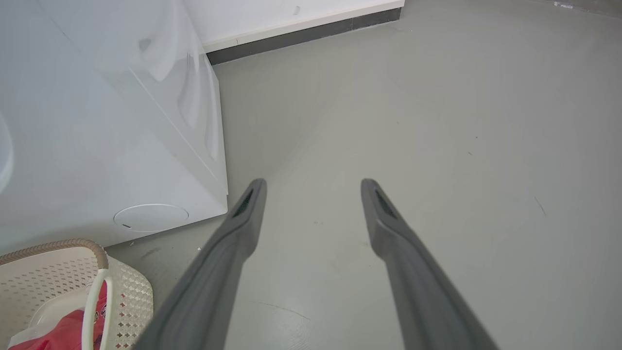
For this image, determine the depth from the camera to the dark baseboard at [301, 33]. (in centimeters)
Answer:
80.4
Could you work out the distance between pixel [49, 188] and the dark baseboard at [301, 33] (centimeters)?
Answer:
76.9
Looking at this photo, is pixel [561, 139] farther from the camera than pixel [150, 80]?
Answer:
Yes
